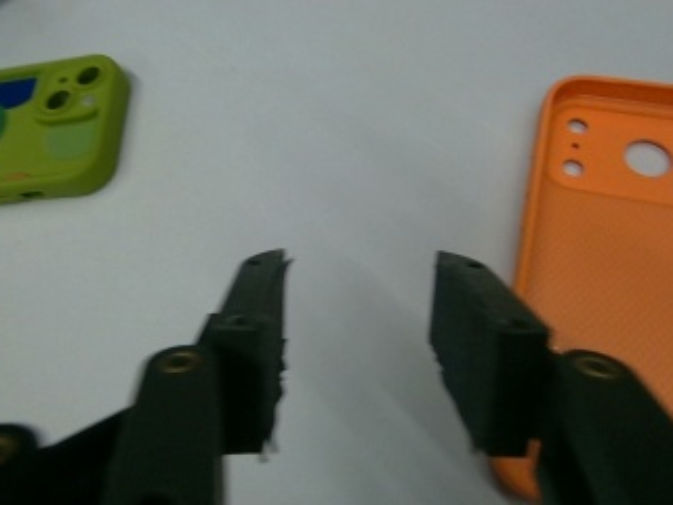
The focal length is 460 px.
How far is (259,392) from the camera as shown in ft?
0.241

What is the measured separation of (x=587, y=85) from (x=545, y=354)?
0.152 metres

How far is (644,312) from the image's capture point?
0.147 metres

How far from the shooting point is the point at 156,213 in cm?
18.8

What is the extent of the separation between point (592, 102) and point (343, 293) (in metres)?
0.125

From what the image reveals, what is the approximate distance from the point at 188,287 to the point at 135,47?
14.3cm

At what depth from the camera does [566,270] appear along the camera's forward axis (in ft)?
0.513

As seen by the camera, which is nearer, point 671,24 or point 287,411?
point 287,411

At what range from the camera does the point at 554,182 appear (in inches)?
6.75

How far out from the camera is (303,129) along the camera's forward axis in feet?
0.648

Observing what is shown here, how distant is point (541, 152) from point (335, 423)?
4.70 inches

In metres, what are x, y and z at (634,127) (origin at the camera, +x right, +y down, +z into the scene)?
(0.113, -0.048, 0.179)

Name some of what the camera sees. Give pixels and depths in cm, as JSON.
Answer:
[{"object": "orange plastic phone case", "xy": [646, 261], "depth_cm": 15.4}]

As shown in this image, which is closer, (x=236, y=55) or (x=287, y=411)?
(x=287, y=411)

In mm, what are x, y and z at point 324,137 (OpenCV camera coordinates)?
(-5, -49, 194)

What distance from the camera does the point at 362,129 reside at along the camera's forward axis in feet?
0.637

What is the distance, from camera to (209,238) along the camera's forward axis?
7.09 inches

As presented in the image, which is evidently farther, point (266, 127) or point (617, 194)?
point (266, 127)
